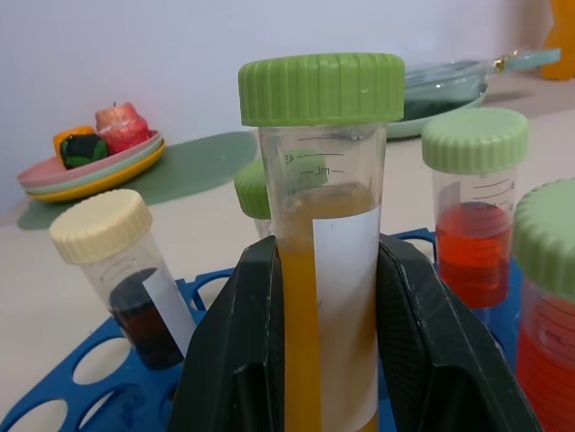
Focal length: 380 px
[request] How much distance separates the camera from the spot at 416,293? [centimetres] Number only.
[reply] 6.9
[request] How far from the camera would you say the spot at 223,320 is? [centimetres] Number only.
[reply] 6.6
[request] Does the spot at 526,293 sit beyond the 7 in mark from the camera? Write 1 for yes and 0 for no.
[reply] 0
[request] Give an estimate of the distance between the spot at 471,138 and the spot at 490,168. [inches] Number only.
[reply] 0.5
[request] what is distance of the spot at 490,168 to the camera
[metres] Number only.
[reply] 0.129
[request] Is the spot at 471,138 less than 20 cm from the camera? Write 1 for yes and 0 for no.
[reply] 1
